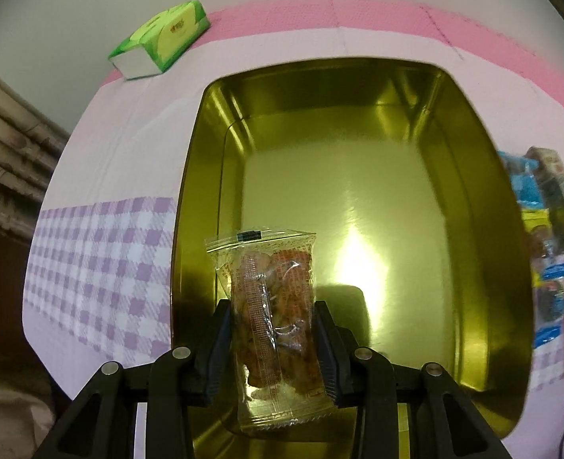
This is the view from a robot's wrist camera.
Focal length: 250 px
1. What's the distance to the surface at (117, 162) from the camera position? Roughly is fine.
Depth: 0.21 metres.
2. What's the distance to the surface at (365, 109) from the camera position? Roughly is fine.
Depth: 0.17 metres.
3. What's the distance to the surface at (180, 55) from the camera position? Roughly is fine.
Depth: 0.26 metres.
